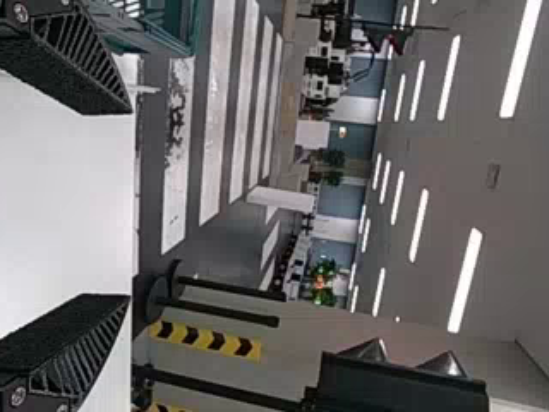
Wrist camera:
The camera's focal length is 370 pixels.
[request] Give the depth of the surface at (525, 146) relative to the camera.
[reply] 10.7 feet
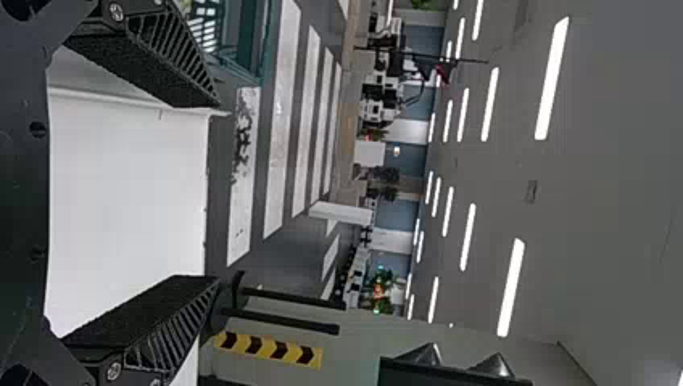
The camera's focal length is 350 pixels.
[request] Give the depth of the surface at (379, 325) relative to the camera.
[reply] 9.7 feet
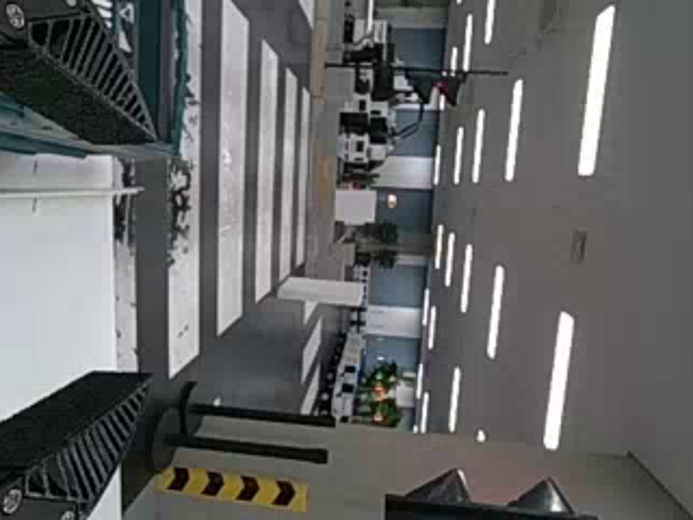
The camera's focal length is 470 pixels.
[request] Give the depth of the surface at (451, 486) relative to the camera.
[reply] 5.8 feet
